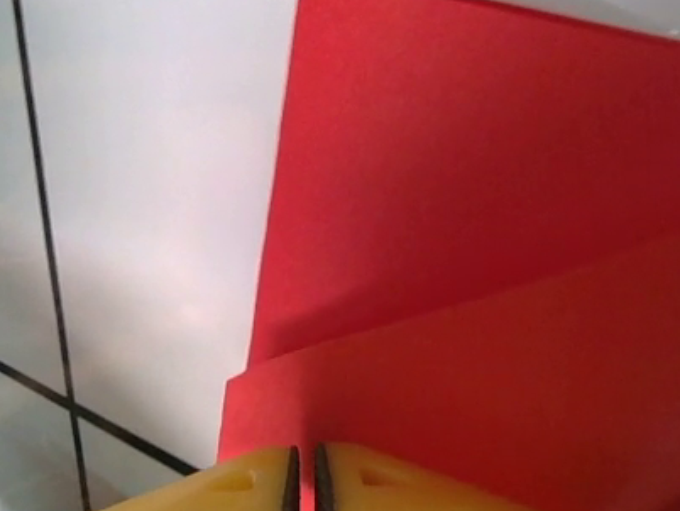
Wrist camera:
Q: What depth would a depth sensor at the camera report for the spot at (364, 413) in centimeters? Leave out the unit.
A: 9.3
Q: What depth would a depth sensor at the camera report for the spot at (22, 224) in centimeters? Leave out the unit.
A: 15.7
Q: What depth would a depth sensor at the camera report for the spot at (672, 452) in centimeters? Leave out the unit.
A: 7.2
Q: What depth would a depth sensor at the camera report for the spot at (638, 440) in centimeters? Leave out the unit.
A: 7.4
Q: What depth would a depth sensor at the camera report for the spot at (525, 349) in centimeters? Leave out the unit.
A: 7.8
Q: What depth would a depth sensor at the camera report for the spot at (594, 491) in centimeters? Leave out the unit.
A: 7.8
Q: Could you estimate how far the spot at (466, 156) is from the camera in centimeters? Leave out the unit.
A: 7.8
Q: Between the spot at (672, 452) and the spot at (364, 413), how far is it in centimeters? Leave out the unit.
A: 3.8
